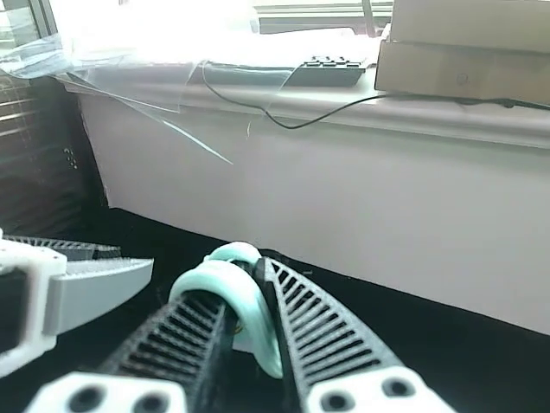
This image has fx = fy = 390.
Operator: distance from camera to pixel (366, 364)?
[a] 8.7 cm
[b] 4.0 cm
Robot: [a] 8.7 cm
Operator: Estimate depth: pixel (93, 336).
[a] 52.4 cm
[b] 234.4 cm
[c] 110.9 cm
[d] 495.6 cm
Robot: [a] 52.4 cm
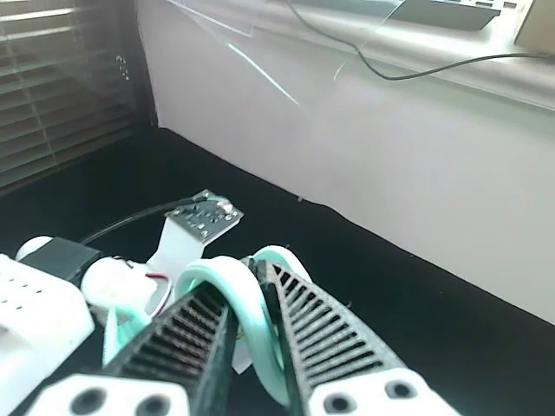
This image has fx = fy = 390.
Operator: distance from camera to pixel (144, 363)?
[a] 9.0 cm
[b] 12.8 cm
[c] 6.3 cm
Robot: [a] 9.0 cm
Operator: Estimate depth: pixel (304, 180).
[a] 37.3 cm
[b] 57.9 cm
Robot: [b] 57.9 cm
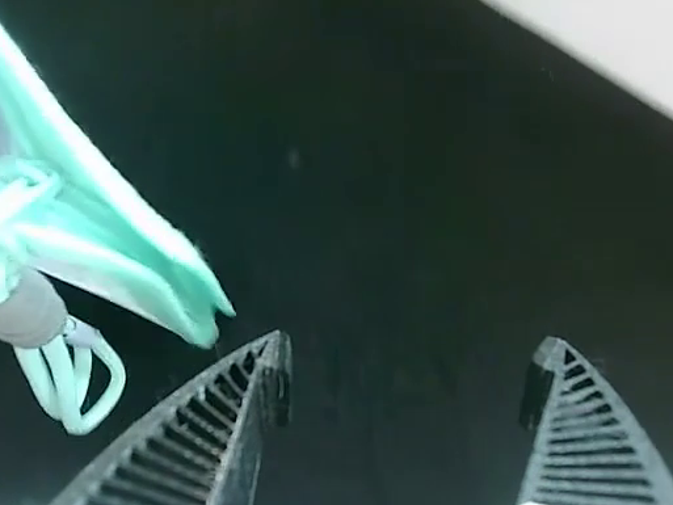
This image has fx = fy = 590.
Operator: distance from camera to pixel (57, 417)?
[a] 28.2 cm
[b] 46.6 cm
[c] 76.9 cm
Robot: [a] 28.2 cm
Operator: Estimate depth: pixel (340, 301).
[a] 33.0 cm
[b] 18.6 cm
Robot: [a] 33.0 cm
